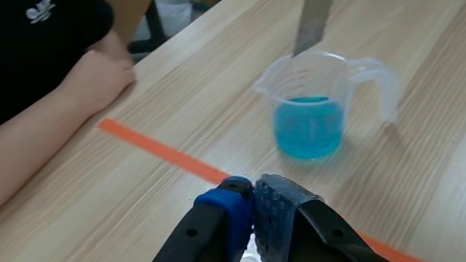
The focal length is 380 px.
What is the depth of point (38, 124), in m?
0.47
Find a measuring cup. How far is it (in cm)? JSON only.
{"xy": [309, 87], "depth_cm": 43.1}
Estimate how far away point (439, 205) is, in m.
0.35
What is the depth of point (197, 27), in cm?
66.6
